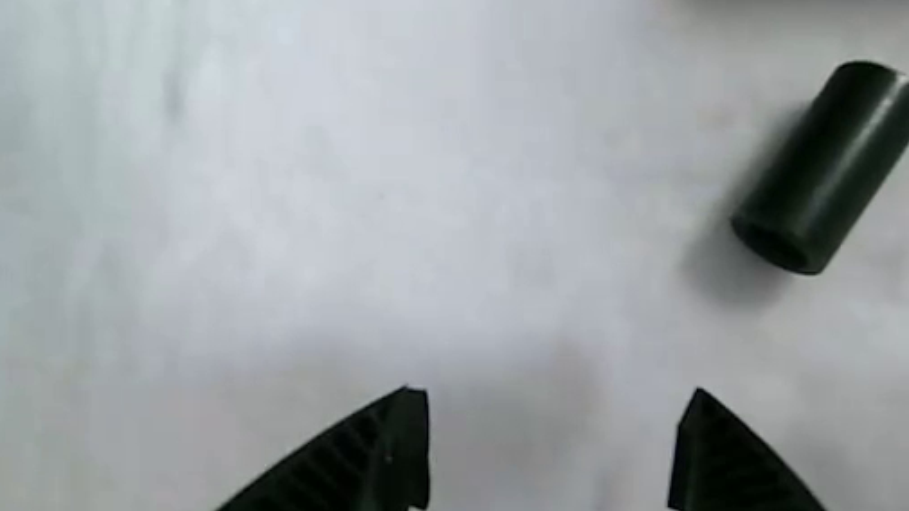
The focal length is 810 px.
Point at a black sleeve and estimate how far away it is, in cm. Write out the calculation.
Pixel: (828, 168)
Edge pixels: (788, 135), (873, 195)
Span in the image = sqrt((873 - 788)**2 + (195 - 135)**2) = 104 px
True span ~ 1.7 cm
Distance = focal length * true span / span in the image = 810 * 1.7 / 104 = 13.2 cm
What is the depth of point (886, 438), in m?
0.144
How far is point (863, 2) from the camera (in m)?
0.160
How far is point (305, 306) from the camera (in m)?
0.157
